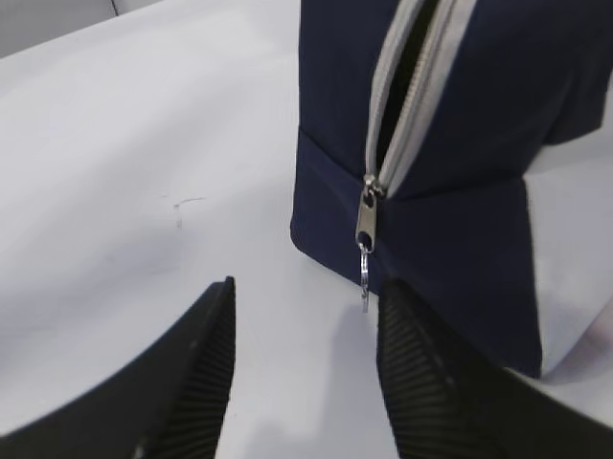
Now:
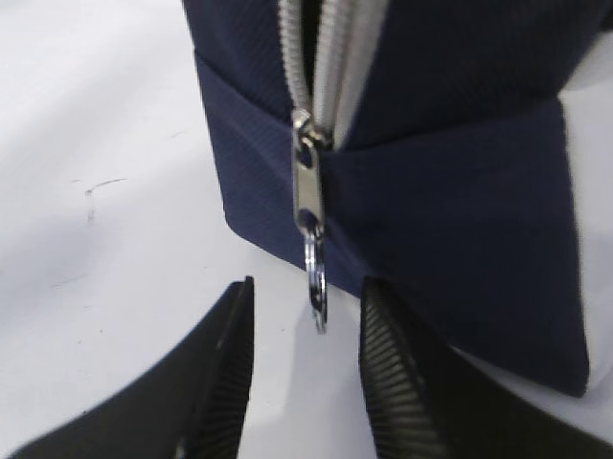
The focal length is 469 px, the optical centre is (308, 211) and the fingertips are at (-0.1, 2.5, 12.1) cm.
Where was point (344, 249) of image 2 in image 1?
[383, 262]
